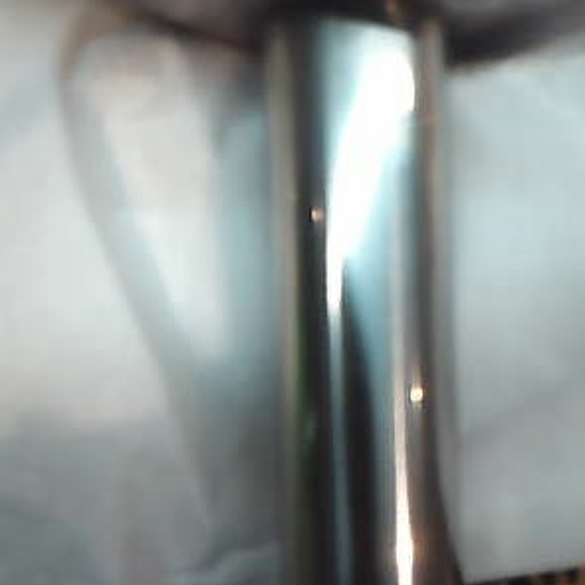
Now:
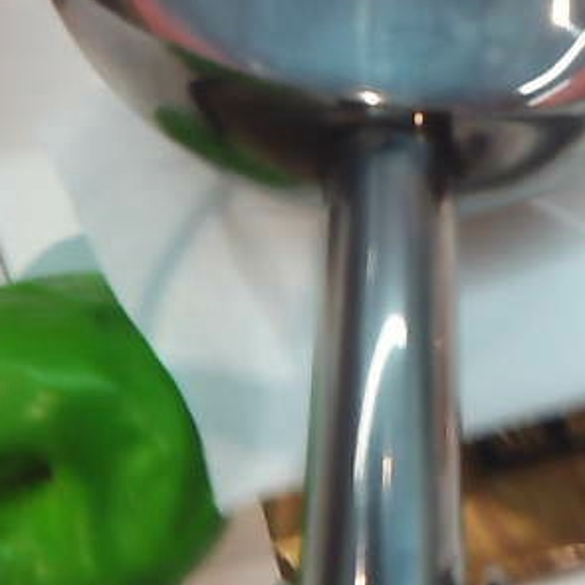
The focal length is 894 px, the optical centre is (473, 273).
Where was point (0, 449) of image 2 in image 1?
out of view
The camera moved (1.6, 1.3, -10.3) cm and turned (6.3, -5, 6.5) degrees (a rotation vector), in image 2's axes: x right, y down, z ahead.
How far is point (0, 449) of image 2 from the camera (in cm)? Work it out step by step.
Same point in image 1: out of view, so can't triangulate
Estimated depth ≈ 19.1 cm
